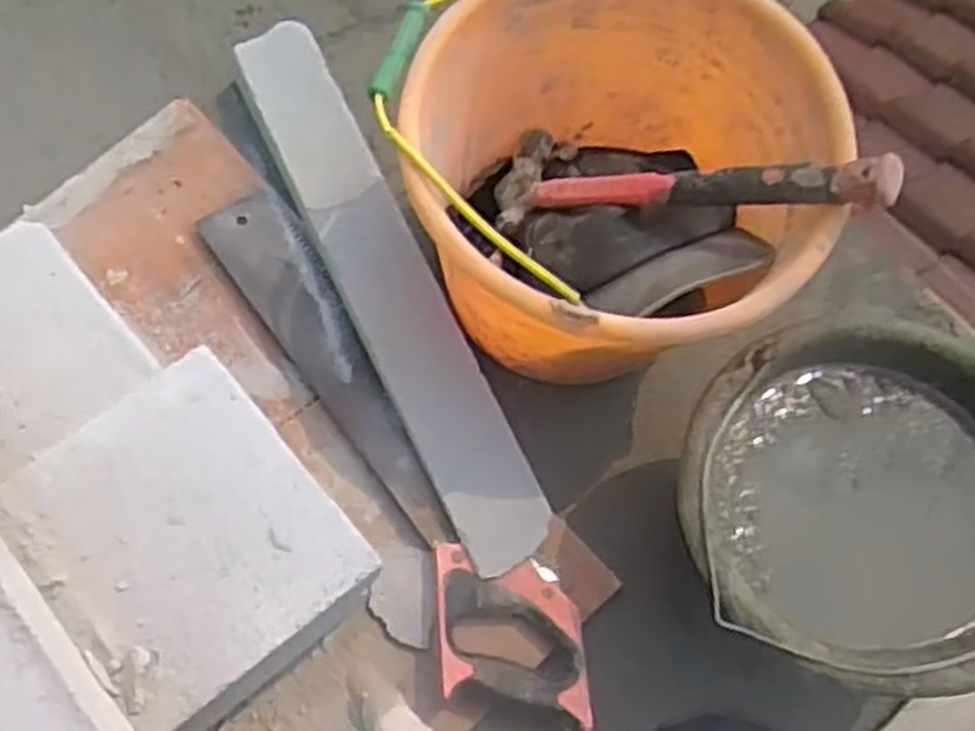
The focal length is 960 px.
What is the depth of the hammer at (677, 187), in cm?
70.6
